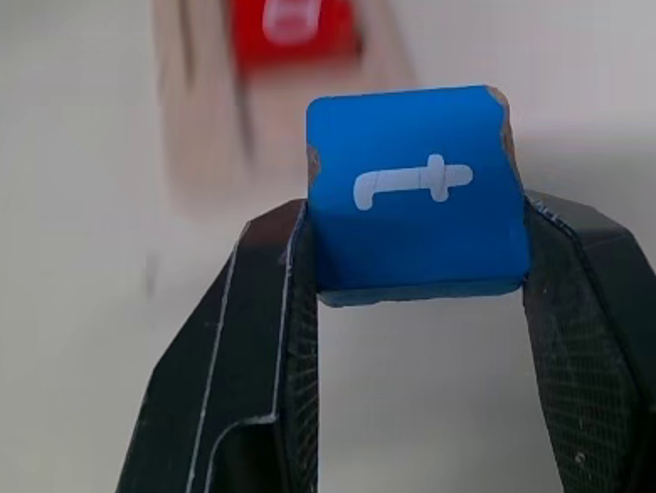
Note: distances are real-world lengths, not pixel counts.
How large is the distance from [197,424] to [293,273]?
0.020 metres

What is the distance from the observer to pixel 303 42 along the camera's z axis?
0.166 m

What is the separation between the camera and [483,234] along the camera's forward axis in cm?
9.3

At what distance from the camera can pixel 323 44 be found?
16.6 cm

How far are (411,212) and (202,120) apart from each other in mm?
78

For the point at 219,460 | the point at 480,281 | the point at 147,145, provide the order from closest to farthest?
the point at 219,460, the point at 480,281, the point at 147,145

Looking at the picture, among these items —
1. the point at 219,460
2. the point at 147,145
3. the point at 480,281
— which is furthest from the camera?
the point at 147,145

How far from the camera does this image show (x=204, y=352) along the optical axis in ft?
0.220

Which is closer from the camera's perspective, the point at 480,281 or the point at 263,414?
the point at 263,414

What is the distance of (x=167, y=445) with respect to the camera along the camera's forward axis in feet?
0.200

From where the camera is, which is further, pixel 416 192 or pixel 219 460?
pixel 416 192

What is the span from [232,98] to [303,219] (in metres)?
0.078

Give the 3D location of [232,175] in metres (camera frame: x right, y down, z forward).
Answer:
(-0.021, -0.016, 0.150)

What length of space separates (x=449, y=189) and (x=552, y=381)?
31 millimetres

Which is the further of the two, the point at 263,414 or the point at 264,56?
the point at 264,56

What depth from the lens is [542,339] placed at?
0.086m

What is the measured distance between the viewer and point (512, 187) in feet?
0.311

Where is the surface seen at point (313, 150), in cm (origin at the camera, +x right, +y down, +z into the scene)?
(-0.2, -1.5, 10.2)

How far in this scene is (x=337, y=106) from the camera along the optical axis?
4.11 inches

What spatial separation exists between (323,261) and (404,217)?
0.013 m

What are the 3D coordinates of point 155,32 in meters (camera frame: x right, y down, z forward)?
(-0.045, -0.055, 0.169)

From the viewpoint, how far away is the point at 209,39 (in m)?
0.167
